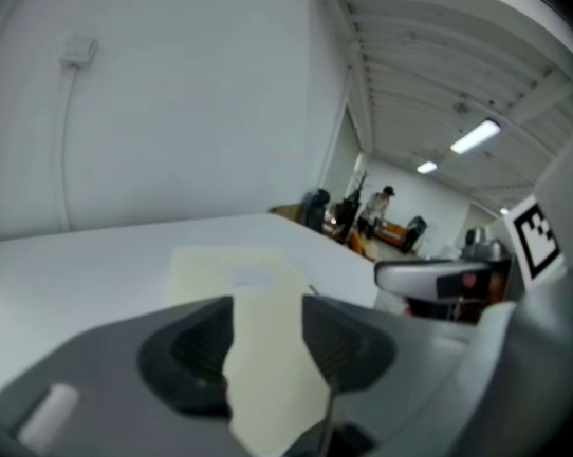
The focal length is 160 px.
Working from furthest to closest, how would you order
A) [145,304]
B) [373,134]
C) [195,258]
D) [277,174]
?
[373,134], [277,174], [195,258], [145,304]

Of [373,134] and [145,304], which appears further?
[373,134]

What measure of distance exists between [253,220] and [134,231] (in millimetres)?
461

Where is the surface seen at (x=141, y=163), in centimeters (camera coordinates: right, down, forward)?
(-45.1, -20.2, 35.3)

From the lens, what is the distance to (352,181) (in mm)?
4547

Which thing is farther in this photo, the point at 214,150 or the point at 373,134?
the point at 373,134

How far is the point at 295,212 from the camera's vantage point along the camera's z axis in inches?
59.64

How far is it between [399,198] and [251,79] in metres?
5.251

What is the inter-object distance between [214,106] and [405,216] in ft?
18.284

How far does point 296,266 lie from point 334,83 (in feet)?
5.632

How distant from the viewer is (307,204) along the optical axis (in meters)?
1.749

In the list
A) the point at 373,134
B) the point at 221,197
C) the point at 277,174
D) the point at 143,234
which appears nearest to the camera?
the point at 143,234

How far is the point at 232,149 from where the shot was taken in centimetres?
63.8

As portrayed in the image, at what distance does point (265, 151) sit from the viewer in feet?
2.736

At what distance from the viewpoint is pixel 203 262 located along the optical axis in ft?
0.882

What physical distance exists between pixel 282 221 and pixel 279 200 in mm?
449

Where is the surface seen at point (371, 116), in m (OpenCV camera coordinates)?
(1.740, -2.175, 2.562)

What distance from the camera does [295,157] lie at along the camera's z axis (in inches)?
44.80

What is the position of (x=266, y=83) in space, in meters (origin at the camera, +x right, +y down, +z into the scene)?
(-0.080, -0.717, 0.606)

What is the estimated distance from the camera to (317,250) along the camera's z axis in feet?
1.896

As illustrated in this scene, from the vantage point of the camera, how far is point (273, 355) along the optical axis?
15.7 centimetres

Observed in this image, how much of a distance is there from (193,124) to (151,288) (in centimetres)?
54.4
